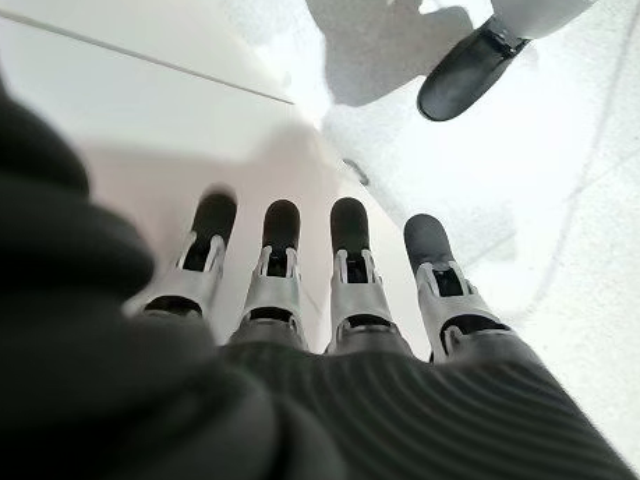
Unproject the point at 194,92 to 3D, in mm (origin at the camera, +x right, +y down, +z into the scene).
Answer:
(-72, -85, 230)

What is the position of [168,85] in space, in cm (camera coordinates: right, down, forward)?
(-7.9, -8.0, 20.5)

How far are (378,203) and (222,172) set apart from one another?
37.0 centimetres

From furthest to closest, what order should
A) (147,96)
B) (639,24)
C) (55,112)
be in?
1. (639,24)
2. (147,96)
3. (55,112)

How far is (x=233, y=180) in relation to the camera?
0.660 ft

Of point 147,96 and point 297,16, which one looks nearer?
point 147,96

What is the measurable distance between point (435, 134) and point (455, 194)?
79mm

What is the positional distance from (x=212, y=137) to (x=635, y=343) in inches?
22.24

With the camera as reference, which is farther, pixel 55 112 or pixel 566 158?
pixel 566 158

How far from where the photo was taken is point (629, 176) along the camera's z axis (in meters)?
0.51

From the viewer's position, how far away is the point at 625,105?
1.618ft

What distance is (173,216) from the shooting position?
14.1 centimetres

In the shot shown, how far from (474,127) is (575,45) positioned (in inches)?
5.34

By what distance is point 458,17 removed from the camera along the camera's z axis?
1.614ft

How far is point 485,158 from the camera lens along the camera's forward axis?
0.52 meters

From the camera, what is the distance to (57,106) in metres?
0.12

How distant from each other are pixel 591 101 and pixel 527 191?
4.73 inches

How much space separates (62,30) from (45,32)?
0.043ft

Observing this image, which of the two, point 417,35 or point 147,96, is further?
point 417,35

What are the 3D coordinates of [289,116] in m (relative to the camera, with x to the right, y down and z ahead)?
(-0.029, -0.119, 0.393)

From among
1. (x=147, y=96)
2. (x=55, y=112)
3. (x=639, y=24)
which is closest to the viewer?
(x=55, y=112)

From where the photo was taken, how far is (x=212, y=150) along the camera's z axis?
0.669 feet

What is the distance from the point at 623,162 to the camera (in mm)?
503
